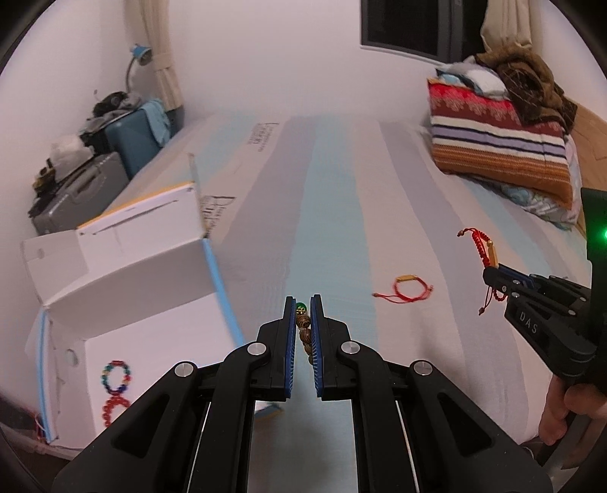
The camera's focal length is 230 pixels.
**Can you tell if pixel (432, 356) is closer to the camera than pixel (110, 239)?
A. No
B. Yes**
B.

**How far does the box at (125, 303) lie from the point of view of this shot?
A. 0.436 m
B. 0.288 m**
B.

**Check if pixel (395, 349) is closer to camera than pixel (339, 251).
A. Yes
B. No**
A.

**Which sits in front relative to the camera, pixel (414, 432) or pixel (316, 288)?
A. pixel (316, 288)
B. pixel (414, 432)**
B.

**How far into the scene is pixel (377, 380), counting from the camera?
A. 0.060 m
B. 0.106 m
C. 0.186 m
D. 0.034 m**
A.

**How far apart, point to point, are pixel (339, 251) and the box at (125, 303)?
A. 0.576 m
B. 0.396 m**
B.

